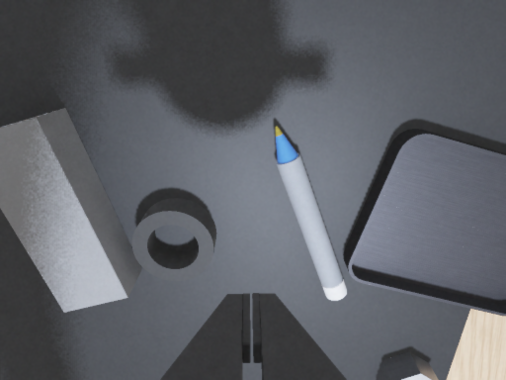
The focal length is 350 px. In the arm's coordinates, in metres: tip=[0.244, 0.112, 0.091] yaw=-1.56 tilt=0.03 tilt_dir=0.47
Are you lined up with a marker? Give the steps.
Marker: at (308, 218)
Spot straight below the gripper: (251, 185)
Error right in the picture ≈ 0.035 m
Error up in the picture ≈ -0.016 m
Picture right, in the arm's axes = (cos(yaw), sin(yaw)) = (cos(-1.56), sin(-1.56)) = (0.011, -1.000)
Picture up, in the arm's axes = (-sin(yaw), cos(yaw)) = (1.000, 0.011)
Move = error right · picture right + error up · picture up = 0.035 · (0.011, -1.000) + (-0.016) · (1.000, 0.011) = (-0.016, -0.035) m
New position = tip + move = (0.244, 0.112) + (-0.016, -0.035) = (0.228, 0.077) m
Distance to move = √((-0.016)² + (-0.035)²) = 0.038 m
Lined up (within 0.02 m)? 0.038 ≥ 0.02, so no
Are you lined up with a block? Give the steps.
Block: at (63, 213)
Spot straight below the gripper: (251, 185)
Error right in the picture ≈ -0.105 m
Error up in the picture ≈ -0.004 m
Picture right, in the arm's axes = (cos(yaw), sin(yaw)) = (cos(-1.56), sin(-1.56)) = (0.011, -1.000)
Picture up, in the arm's axes = (-sin(yaw), cos(yaw)) = (1.000, 0.011)
Move = error right · picture right + error up · picture up = -0.105 · (0.011, -1.000) + (-0.004) · (1.000, 0.011) = (-0.005, 0.105) m
New position = tip + move = (0.244, 0.112) + (-0.005, 0.105) = (0.239, 0.217) m
Distance to move = √((-0.005)² + 0.105²) = 0.105 m
Lined up (within 0.02 m)? 0.105 ≥ 0.02, so no
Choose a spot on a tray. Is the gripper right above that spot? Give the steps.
Tray: at (435, 223)
Spot straight below the gripper: (251, 185)
Error right in the picture ≈ 0.121 m
Error up in the picture ≈ -0.026 m
Picture right, in the arm's axes = (cos(yaw), sin(yaw)) = (cos(-1.56), sin(-1.56)) = (0.011, -1.000)
Picture up, in the arm's axes = (-sin(yaw), cos(yaw)) = (1.000, 0.011)
Move = error right · picture right + error up · picture up = 0.121 · (0.011, -1.000) + (-0.026) · (1.000, 0.011) = (-0.025, -0.121) m
New position = tip + move = (0.244, 0.112) + (-0.025, -0.121) = (0.219, -0.009) m
Distance to move = √((-0.025)² + (-0.121)²) = 0.124 m
Lined up (within 0.02 m)? 0.124 ≥ 0.02, so no
